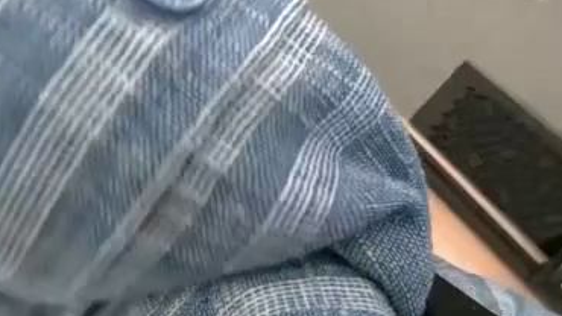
- depth at the surface at [350, 160]: 0.08 metres
- camera-to-surface at [442, 35] distance: 1.51 metres
- distance camera to the surface at [138, 268]: 0.09 metres
